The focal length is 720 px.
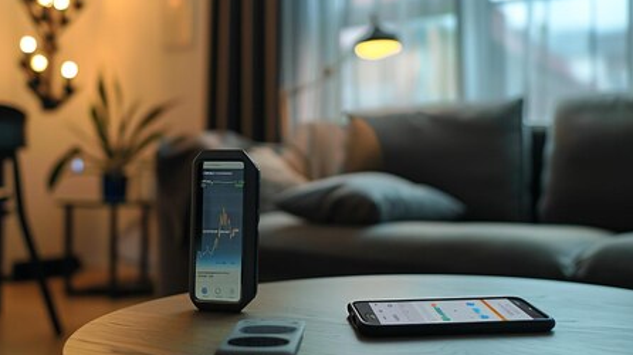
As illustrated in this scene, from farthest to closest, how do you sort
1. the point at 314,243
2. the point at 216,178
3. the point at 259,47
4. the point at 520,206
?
the point at 259,47
the point at 520,206
the point at 314,243
the point at 216,178

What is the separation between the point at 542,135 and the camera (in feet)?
8.24

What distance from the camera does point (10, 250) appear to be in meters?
4.24

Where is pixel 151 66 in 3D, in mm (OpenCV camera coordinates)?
(-930, -627, 4063)

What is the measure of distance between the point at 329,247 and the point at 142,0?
2.66 metres

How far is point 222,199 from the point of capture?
984mm

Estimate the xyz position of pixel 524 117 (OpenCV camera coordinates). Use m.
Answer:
(0.77, -0.22, 2.68)

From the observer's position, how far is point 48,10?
4.02m

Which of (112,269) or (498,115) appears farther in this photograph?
(112,269)

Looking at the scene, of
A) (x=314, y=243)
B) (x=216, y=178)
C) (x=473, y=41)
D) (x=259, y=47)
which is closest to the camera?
(x=216, y=178)

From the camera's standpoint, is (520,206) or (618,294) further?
(520,206)

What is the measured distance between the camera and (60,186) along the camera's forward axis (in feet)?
14.3

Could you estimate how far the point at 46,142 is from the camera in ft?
14.2

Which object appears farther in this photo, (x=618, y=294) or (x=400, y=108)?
(x=400, y=108)

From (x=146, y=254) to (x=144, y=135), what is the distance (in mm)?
840

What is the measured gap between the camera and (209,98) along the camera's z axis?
11.5 feet

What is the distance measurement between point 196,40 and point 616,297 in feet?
10.1

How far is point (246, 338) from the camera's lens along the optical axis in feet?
2.51

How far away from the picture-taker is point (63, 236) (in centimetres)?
437

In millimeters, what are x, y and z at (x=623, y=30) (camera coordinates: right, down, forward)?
(1067, -510, 2499)

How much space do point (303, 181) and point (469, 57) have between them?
32.6 inches

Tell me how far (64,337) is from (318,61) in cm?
158

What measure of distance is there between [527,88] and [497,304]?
1.91 meters
